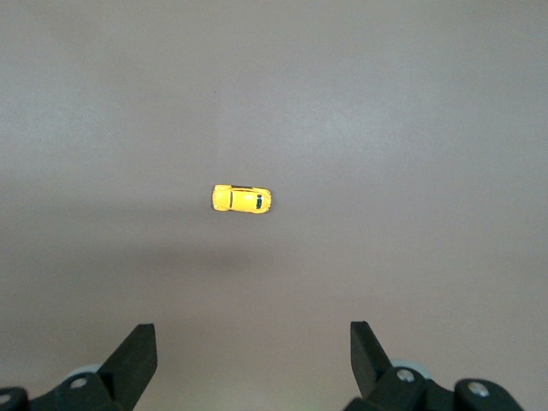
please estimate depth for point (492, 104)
58.7 cm.
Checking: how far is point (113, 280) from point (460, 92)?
73.7 cm.
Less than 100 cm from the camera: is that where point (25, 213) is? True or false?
True.
